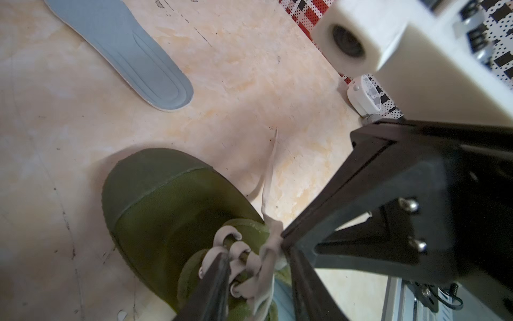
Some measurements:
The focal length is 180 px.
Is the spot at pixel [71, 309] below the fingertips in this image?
Yes.
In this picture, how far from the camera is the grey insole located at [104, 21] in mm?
About 223 millimetres from the camera.
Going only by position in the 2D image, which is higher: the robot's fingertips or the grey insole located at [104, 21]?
The grey insole located at [104, 21] is higher in the 2D image.
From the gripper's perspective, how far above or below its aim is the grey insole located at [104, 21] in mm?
It's 129 millimetres up.
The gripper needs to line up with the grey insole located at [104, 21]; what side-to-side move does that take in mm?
I'd say 192 millimetres left.
